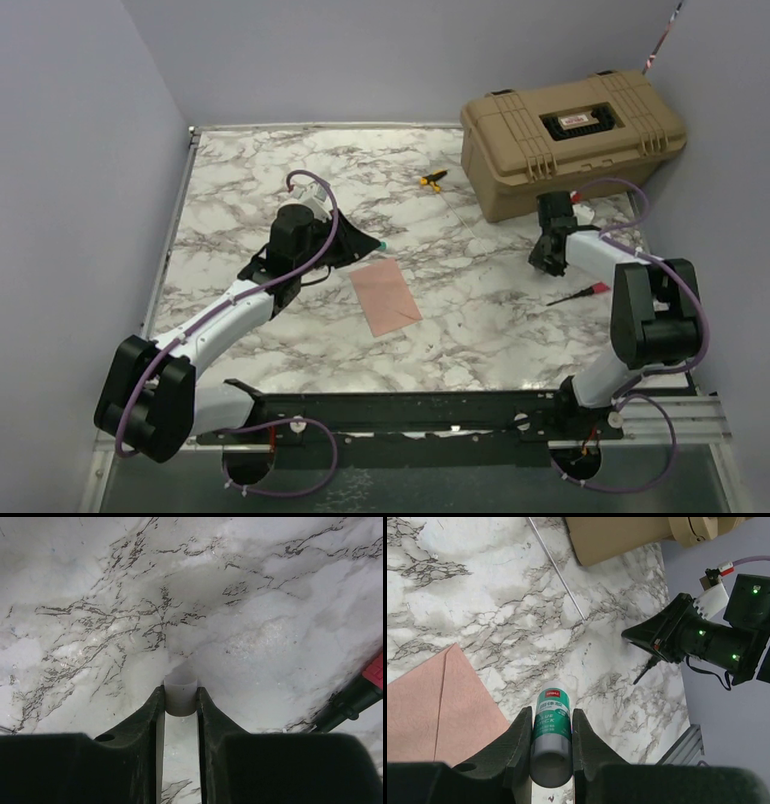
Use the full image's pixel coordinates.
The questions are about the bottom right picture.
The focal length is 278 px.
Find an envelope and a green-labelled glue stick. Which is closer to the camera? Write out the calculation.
Envelope: at (424, 711), depth ~ 24.7 cm
Green-labelled glue stick: at (551, 727), depth ~ 11.4 cm
Comparison: 11.4 < 24.7
Answer: green-labelled glue stick
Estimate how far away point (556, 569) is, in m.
0.39
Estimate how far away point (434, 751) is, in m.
0.25
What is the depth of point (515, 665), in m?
0.33
